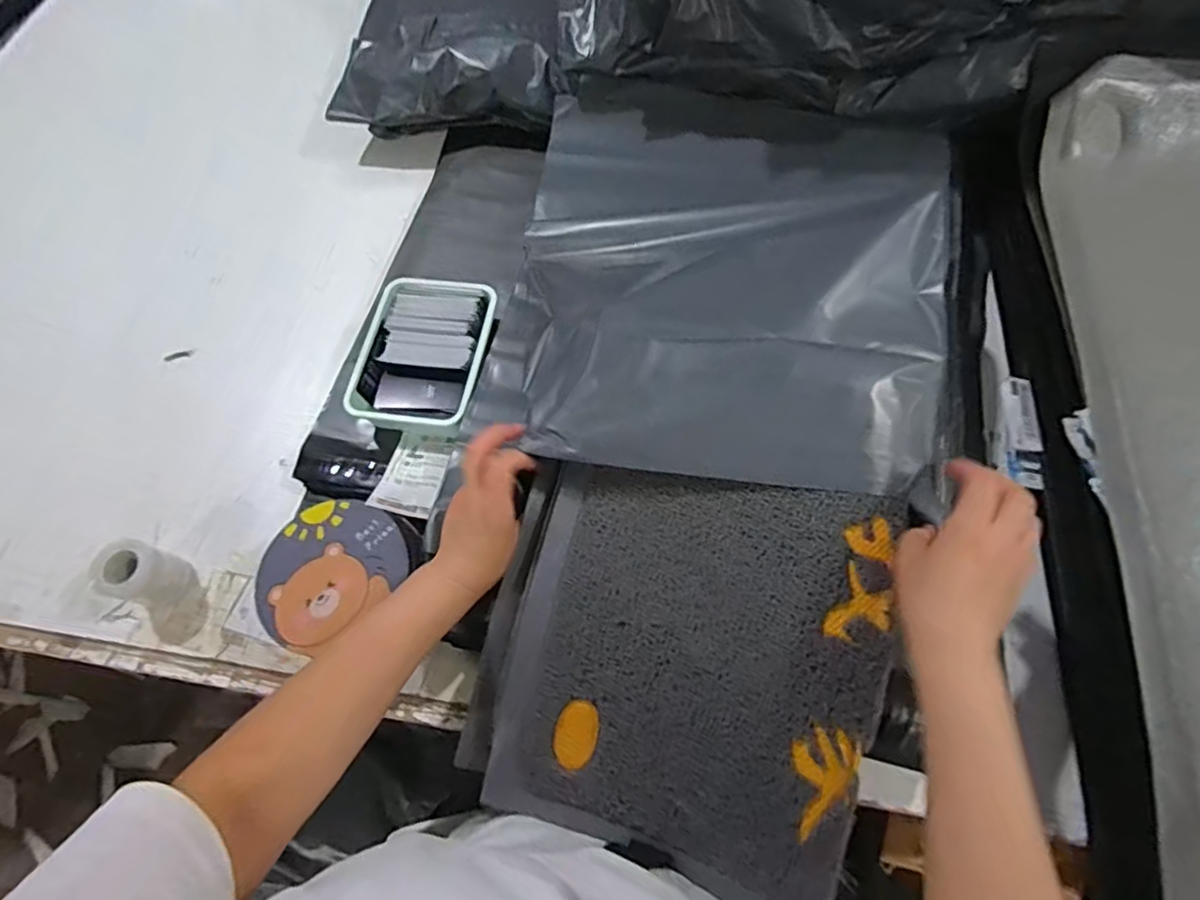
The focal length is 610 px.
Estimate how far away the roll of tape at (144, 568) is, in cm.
57.3
